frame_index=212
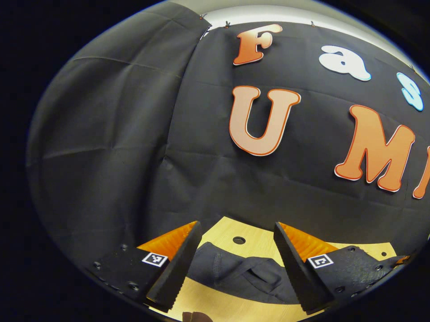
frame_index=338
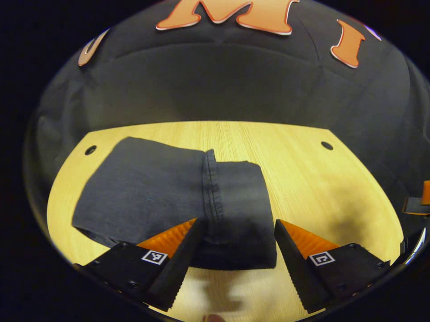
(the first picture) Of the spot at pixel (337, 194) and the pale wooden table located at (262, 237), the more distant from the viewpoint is the pale wooden table located at (262, 237).
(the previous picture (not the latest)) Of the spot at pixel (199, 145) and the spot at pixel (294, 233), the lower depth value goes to the spot at pixel (294, 233).
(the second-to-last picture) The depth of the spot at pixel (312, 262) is 5.0 centimetres.
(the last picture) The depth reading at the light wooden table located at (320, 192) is 25.0 centimetres.
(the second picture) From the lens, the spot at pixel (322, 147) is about 39.4 centimetres away.
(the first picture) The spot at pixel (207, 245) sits 48.8 centimetres from the camera.
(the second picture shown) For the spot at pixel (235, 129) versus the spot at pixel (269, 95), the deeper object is the spot at pixel (235, 129).
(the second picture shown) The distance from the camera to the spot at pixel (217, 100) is 39.8 centimetres.
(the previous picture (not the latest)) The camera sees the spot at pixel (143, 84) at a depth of 51.2 centimetres.
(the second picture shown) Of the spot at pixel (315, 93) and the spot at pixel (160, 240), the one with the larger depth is the spot at pixel (315, 93).
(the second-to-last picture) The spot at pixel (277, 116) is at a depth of 46.9 centimetres.
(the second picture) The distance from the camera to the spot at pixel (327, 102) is 35.6 centimetres.
